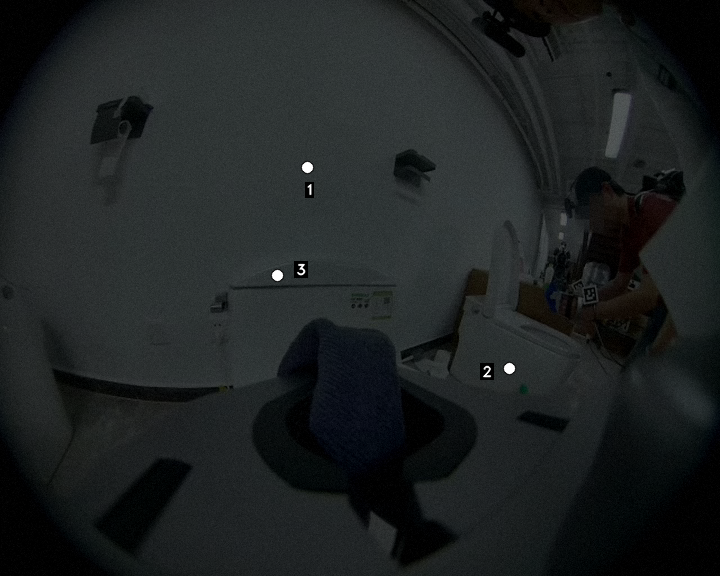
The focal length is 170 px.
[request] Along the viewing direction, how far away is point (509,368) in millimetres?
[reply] Approximately 619 mm.
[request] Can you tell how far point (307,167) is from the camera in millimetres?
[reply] Approximately 485 mm.
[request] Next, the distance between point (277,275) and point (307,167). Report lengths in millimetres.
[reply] Approximately 429 mm.
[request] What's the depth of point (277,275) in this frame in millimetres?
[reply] Approximately 278 mm.
